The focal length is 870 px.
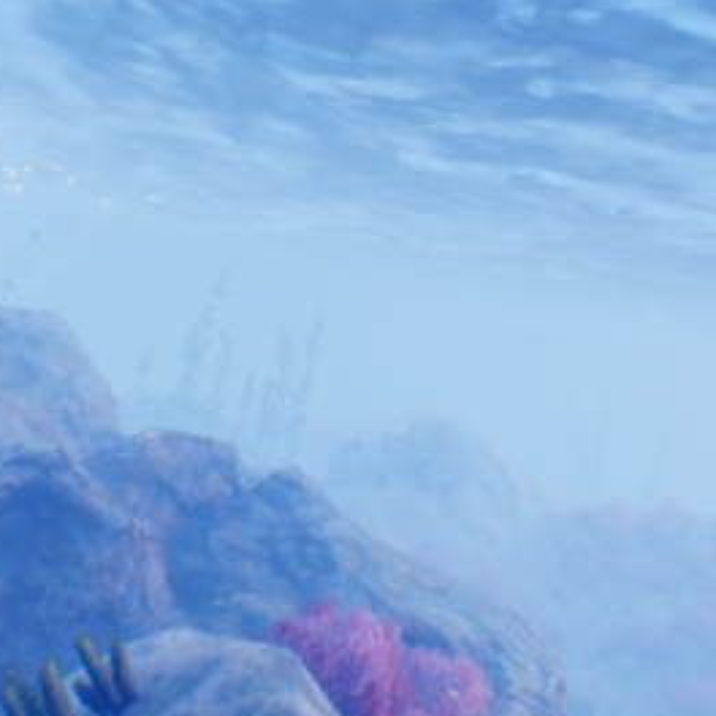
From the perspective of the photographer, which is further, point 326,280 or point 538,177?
point 326,280

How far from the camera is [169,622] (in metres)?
10.8

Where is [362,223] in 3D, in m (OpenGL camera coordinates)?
(0.18, 6.94, -42.93)

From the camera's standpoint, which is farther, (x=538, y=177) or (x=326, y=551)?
(x=538, y=177)

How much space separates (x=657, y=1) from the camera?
13.7 m

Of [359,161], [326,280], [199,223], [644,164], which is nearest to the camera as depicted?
[644,164]

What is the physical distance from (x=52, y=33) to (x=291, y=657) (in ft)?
66.9

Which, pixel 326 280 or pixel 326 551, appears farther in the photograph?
pixel 326 280

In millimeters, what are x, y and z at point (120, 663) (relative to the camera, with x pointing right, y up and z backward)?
(-1872, -2274, -7403)

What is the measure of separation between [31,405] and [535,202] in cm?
1968

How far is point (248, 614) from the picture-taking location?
36.7 feet

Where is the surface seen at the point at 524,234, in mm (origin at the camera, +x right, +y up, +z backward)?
(6962, 5399, -36340)

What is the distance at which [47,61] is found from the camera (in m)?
25.6

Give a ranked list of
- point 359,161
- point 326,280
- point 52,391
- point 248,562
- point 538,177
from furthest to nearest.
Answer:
point 326,280
point 359,161
point 538,177
point 52,391
point 248,562

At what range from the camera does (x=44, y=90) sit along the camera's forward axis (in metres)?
29.7

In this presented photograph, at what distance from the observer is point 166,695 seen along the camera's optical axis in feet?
24.4

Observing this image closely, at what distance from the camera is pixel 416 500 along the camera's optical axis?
29.4m

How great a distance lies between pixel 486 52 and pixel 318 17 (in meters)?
3.67

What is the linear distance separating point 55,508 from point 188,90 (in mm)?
17565

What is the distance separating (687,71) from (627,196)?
1047 cm

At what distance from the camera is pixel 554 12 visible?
14.9 meters

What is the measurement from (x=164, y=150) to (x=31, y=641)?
2813 centimetres

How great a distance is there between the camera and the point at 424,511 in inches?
1141
